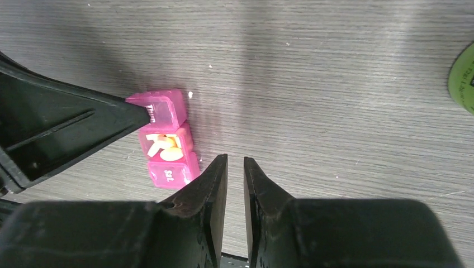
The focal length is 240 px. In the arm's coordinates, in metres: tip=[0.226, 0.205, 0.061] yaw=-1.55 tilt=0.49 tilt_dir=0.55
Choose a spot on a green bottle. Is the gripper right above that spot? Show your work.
Green bottle: at (461, 72)
Where the gripper would land: (250, 129)
Offset right in the picture ≈ 0.117 m
Offset up in the picture ≈ 0.056 m
Picture right, in the arm's axes = (cos(yaw), sin(yaw)) = (cos(-1.55), sin(-1.55)) = (0.021, -1.000)
Picture up, in the arm's axes = (-sin(yaw), cos(yaw)) = (1.000, 0.021)
Move = offset right · picture right + offset up · picture up = 0.117 · (0.021, -1.000) + 0.056 · (1.000, 0.021) = (0.058, -0.116) m
Target = tip + move = (0.226, 0.205) + (0.058, -0.116) = (0.284, 0.089) m
Length of the move = √(0.058² + (-0.116)²) = 0.130 m
Lined up (within 0.02 m)? 0.130 ≥ 0.02, so no
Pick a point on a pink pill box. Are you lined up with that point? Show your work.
Pink pill box: at (165, 137)
Where the gripper would land: (250, 129)
Offset right in the picture ≈ -0.063 m
Offset up in the picture ≈ -0.004 m
Picture right, in the arm's axes = (cos(yaw), sin(yaw)) = (cos(-1.55), sin(-1.55)) = (0.021, -1.000)
Picture up, in the arm's axes = (-sin(yaw), cos(yaw)) = (1.000, 0.021)
Move = offset right · picture right + offset up · picture up = -0.063 · (0.021, -1.000) + (-0.004) · (1.000, 0.021) = (-0.005, 0.063) m
Target = tip + move = (0.226, 0.205) + (-0.005, 0.063) = (0.221, 0.268) m
Length of the move = √((-0.005)² + 0.063²) = 0.063 m
Lined up (within 0.02 m)? 0.063 ≥ 0.02, so no
